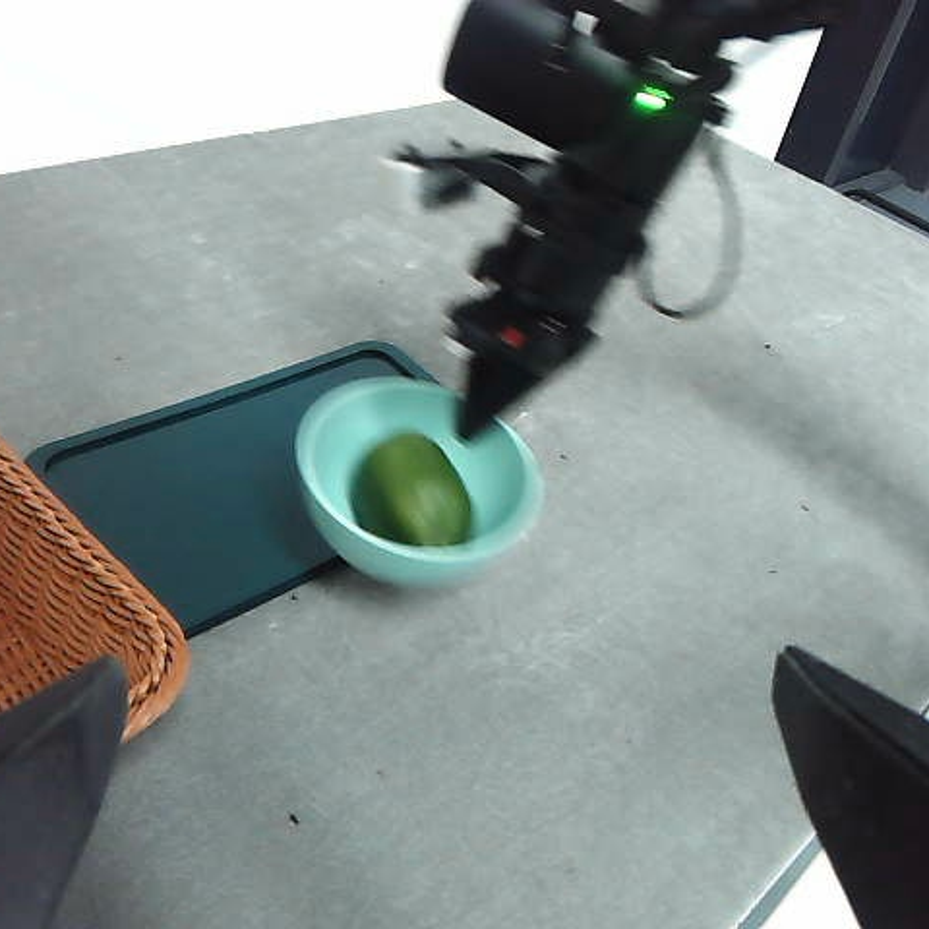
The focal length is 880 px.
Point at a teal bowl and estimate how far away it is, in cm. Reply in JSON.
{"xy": [359, 415], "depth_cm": 50.5}
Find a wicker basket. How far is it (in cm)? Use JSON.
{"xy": [33, 599], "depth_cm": 41.9}
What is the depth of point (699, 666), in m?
0.482
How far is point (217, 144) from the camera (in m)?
0.865
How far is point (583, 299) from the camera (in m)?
0.436
